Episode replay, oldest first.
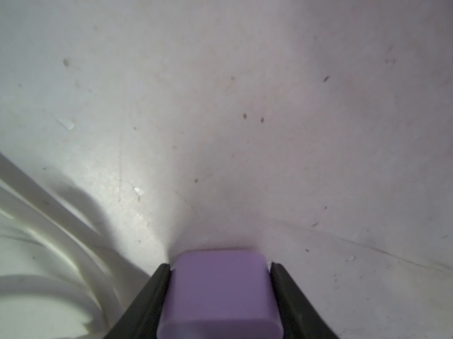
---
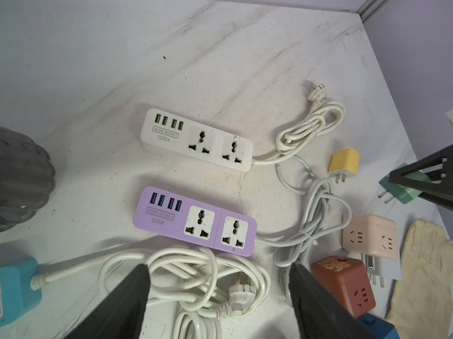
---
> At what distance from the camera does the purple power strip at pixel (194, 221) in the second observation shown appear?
~24.0 centimetres
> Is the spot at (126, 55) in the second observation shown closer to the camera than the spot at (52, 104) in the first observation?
no
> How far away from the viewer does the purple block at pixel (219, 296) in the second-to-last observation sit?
~7.8 centimetres
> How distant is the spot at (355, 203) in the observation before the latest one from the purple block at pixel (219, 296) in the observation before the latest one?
~8.1 centimetres
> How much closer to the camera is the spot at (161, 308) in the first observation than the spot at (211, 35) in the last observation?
26.8 centimetres
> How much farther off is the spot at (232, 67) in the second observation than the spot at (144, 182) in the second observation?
~8.8 centimetres
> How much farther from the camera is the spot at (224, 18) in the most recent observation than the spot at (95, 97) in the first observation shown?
30.4 centimetres
